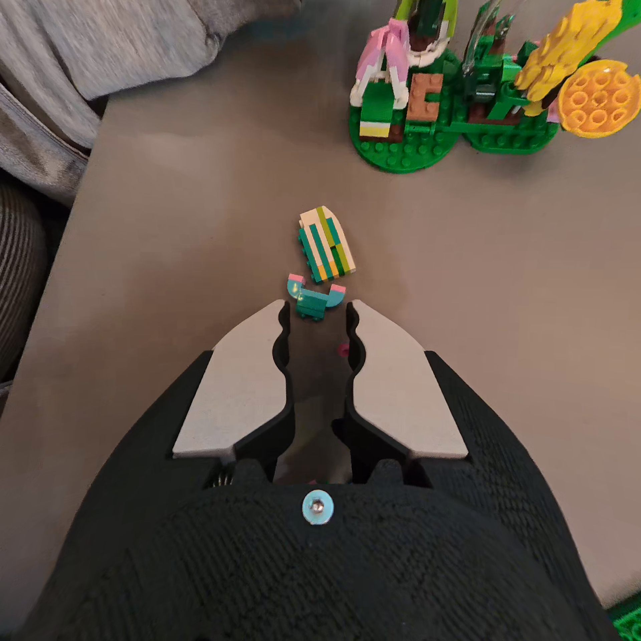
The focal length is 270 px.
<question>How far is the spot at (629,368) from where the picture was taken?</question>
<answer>~132 mm</answer>
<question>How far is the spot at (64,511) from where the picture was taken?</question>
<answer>~161 mm</answer>
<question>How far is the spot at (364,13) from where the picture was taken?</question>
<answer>~167 mm</answer>
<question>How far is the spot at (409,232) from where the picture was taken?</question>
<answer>~152 mm</answer>
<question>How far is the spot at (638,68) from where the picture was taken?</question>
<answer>~144 mm</answer>
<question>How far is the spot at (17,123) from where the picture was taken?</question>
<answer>~197 mm</answer>
